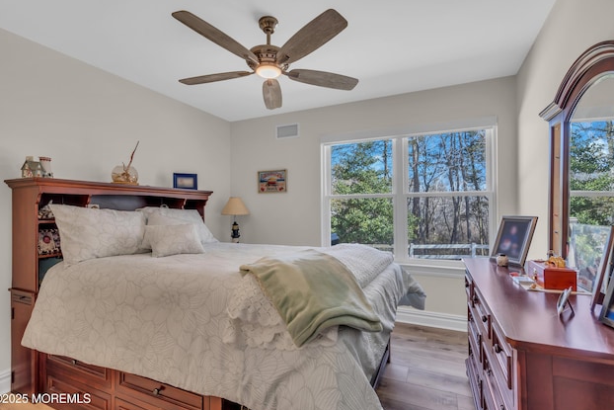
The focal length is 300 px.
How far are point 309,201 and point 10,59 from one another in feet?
10.1

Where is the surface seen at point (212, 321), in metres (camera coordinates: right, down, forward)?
(-0.45, 0.56, 1.44)

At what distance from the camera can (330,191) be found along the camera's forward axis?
4.04m

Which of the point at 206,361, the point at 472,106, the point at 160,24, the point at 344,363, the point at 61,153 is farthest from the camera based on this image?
the point at 472,106

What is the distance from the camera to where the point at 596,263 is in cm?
124

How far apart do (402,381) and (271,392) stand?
55.7 inches

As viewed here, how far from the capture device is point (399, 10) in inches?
81.1

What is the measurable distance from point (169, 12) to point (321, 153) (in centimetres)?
230

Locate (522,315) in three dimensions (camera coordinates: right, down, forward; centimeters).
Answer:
(75, 38, 103)

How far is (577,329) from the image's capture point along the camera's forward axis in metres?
0.91

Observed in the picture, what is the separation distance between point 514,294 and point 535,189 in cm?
153

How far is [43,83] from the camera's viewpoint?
8.15 feet

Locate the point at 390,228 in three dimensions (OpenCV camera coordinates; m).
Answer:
(1.02, 0.29, 3.66)

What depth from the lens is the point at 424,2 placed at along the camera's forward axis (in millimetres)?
1984

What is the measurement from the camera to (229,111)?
4.09m

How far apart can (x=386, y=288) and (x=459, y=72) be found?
234 centimetres

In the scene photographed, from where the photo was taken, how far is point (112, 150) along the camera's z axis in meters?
2.99

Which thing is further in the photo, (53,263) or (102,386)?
(53,263)

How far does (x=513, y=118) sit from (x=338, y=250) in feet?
7.80

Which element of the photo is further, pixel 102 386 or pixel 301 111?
pixel 301 111

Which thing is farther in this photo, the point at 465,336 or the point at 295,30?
the point at 465,336

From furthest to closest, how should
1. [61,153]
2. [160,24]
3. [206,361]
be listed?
[61,153] > [160,24] > [206,361]

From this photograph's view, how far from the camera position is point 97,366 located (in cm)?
178
